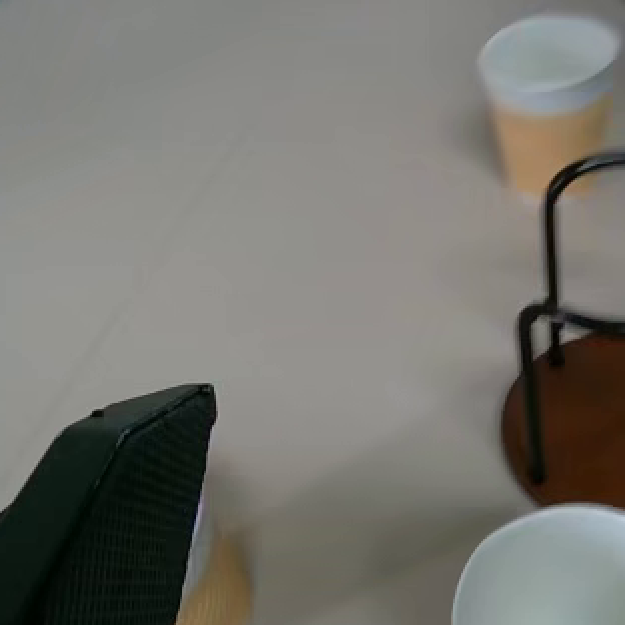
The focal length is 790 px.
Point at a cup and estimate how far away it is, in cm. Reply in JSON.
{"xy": [542, 66], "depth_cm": 43.0}
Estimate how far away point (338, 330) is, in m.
0.427
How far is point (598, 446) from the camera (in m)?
0.349
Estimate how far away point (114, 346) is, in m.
0.452
